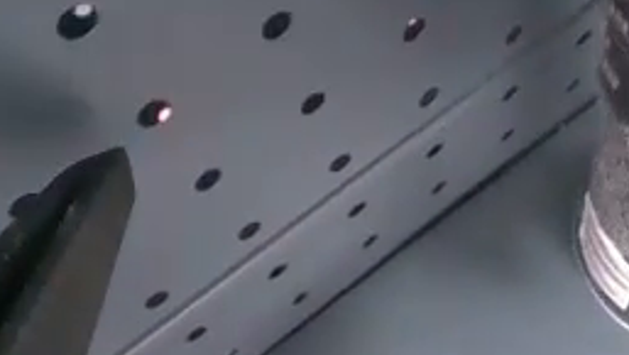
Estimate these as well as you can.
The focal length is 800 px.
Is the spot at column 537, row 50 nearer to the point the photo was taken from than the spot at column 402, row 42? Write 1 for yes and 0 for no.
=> 0
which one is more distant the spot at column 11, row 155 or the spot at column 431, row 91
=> Farther: the spot at column 431, row 91
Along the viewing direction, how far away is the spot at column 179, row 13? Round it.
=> 12 centimeters from the camera.
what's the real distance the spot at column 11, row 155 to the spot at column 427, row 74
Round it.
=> Best guess: 9 centimeters.
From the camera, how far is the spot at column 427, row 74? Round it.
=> Estimated at 17 centimeters.
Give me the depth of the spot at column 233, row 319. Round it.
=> About 20 centimeters.
